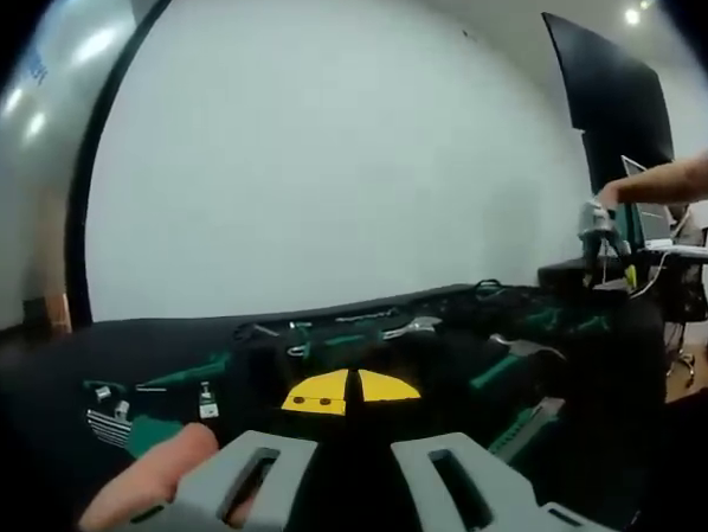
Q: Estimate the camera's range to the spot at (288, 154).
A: I'd estimate 60.4 cm.
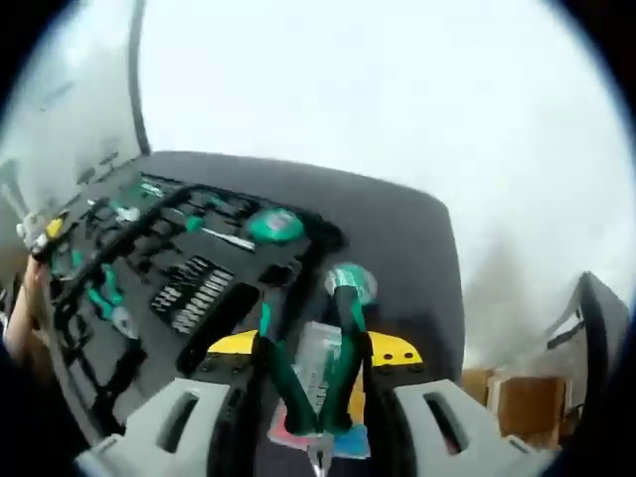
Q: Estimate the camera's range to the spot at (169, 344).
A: I'd estimate 12.8 cm.
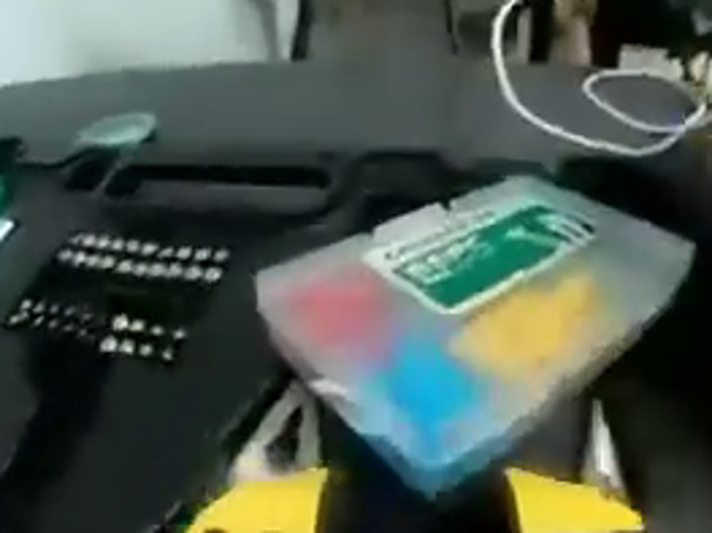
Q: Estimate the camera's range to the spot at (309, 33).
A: I'd estimate 116.6 cm.
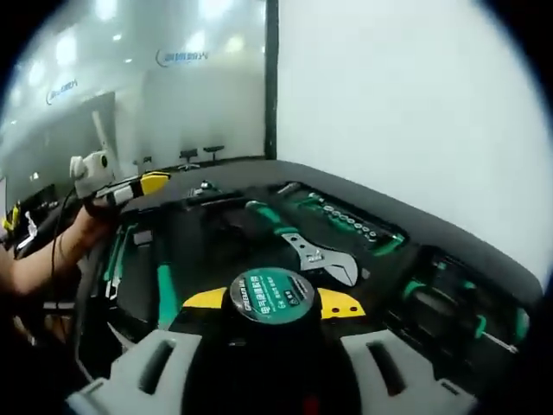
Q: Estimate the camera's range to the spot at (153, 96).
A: I'd estimate 53.7 cm.
